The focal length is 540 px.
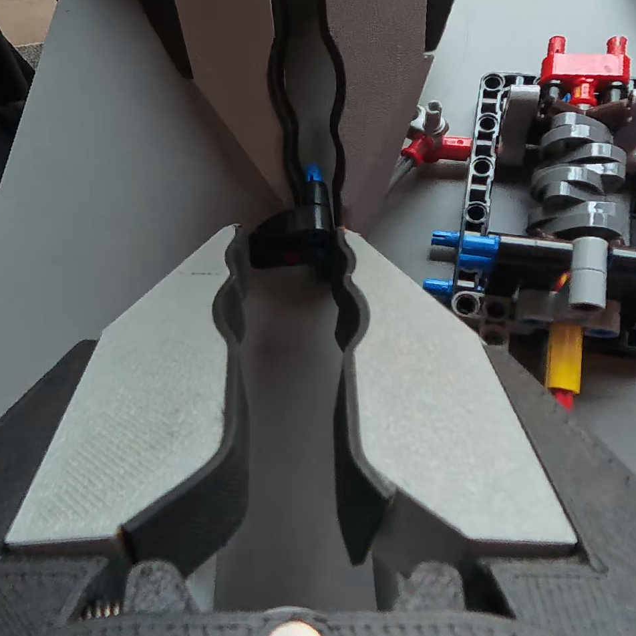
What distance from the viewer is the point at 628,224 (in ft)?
0.533

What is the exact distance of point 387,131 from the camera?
13.8 centimetres

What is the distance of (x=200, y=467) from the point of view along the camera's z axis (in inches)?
2.86

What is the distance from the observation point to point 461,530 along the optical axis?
2.65 inches

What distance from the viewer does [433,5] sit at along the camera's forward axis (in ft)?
0.407

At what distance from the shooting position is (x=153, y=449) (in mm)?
75

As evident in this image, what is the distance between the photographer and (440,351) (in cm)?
9.5

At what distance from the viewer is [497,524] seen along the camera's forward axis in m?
0.069
